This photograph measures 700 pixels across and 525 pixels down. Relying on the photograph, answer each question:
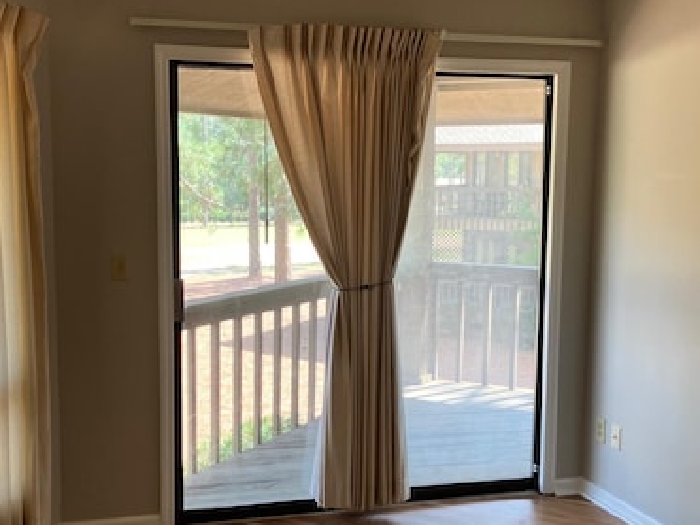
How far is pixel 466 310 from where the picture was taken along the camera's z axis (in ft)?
13.1

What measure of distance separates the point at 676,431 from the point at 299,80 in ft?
6.77

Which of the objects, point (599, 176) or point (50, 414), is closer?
point (50, 414)

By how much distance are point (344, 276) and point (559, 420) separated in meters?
1.30

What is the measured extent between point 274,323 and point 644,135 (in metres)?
1.74

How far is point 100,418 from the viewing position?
3483 mm

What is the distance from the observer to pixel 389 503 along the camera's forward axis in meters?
3.77

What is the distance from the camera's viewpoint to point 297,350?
12.5 feet

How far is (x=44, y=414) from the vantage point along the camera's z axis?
3.24 meters

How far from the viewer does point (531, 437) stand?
4139 mm

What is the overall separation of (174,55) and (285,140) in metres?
0.55

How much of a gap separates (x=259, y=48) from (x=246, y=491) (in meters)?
1.90

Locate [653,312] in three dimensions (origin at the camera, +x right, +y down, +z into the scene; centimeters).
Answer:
(125, 21, 362)

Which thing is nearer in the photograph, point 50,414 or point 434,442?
point 50,414

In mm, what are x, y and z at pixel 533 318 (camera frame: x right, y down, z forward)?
(851, 261, 4058)

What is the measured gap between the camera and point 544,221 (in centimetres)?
401

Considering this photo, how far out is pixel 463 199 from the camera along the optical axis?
391 centimetres

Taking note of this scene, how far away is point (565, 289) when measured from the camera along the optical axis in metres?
4.01

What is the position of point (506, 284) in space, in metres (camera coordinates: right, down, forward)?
(0.72, 0.10, 4.02)

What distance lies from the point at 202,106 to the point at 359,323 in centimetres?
110
